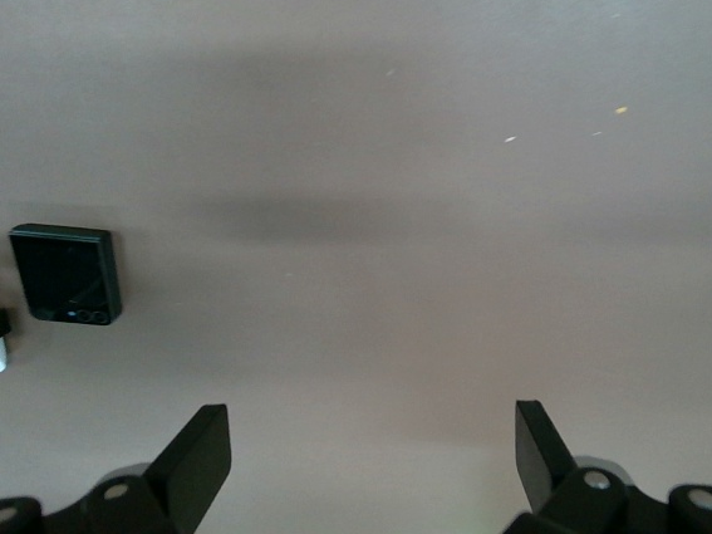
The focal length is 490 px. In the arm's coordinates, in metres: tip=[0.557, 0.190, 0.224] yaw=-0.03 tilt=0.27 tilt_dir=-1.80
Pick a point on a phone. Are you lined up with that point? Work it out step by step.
Phone: pixel (67, 273)
Going straight down, the gripper lands at: (403, 200)
Offset right in the image: about -0.274 m
Offset up in the image: about -0.057 m
Image right, in the arm's axes = (cos(yaw), sin(yaw)) = (cos(-0.03), sin(-0.03)) = (1.000, -0.030)
Image up, in the arm's axes = (-sin(yaw), cos(yaw)) = (0.030, 1.000)
Move = offset right * image right + offset up * image up = -0.274 * (1.000, -0.030) + (-0.057) * (0.030, 1.000) = (-0.276, -0.049) m
New position = tip + move = (0.557, 0.190) + (-0.276, -0.049) = (0.281, 0.141) m
Length of the move = sqrt((-0.276)^2 + (-0.049)^2) = 0.280 m
Lined up (within 0.02 m)? 0.280 >= 0.02, so no
